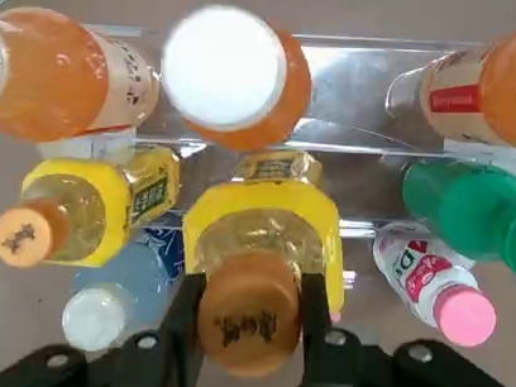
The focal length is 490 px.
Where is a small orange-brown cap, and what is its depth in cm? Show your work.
Pixel: (249, 323)
Edge pixels: (249, 252), (249, 376)
Size in pixels = 376 − 252 = 124 px
Real size ≈ 3.2 cm
Depth = focal length × real size / size in pixels = 490 × 3.2 / 124 = 12.6 cm
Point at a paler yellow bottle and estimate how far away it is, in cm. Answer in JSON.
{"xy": [75, 215], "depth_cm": 24.5}
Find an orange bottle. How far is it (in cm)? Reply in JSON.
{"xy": [49, 81], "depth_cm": 21.1}
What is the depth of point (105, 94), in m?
0.241
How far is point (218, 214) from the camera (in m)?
0.178
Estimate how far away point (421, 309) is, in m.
0.376
